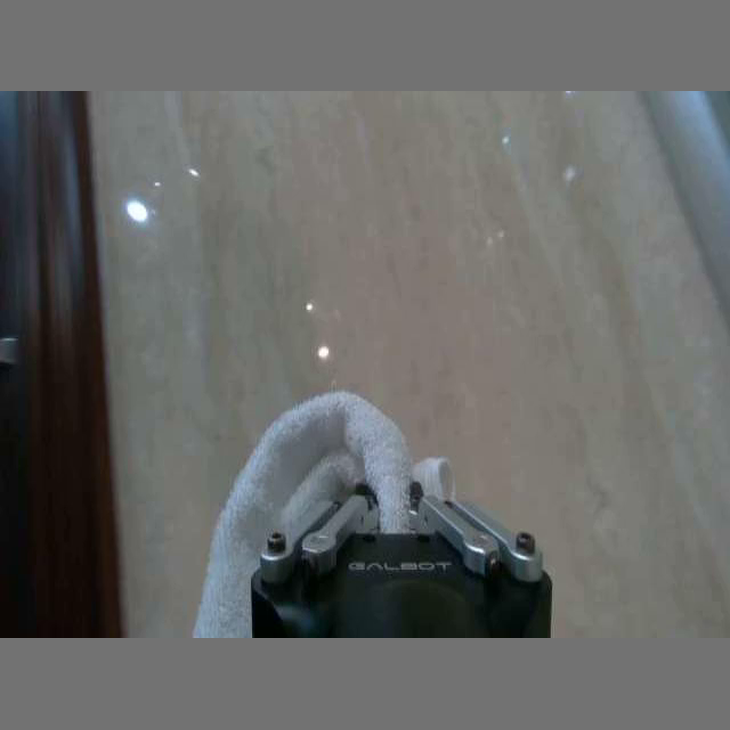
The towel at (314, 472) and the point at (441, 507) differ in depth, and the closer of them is the point at (441, 507).
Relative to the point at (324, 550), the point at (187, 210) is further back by 20.0 centimetres.
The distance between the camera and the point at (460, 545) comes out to 14.2 centimetres.
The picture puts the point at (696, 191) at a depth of 31.5 centimetres.
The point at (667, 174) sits 33.2 centimetres from the camera.
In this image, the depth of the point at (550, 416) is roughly 29.0 centimetres.
